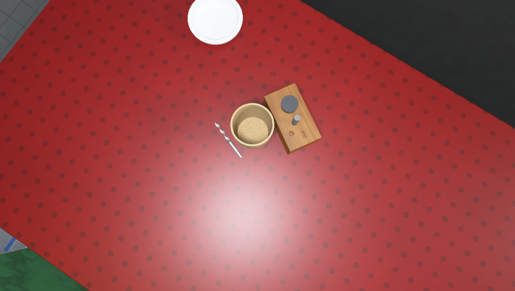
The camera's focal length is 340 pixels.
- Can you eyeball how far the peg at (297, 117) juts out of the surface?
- 3 cm.
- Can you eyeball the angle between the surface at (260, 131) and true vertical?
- 90°.
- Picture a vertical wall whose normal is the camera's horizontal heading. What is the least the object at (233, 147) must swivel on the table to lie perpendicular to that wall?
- 38°.
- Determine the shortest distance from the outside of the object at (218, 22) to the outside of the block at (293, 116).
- 10 cm.
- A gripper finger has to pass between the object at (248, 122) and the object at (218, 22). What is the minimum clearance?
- 11 cm.
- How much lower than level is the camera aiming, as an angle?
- 82°.
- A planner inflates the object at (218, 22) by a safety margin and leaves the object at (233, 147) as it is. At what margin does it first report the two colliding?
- 11 cm.
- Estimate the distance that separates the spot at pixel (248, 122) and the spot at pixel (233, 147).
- 4 cm.
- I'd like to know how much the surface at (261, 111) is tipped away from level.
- 87°.
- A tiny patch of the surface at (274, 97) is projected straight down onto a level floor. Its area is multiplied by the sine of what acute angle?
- 90°.
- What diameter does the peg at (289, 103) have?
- 2 cm.
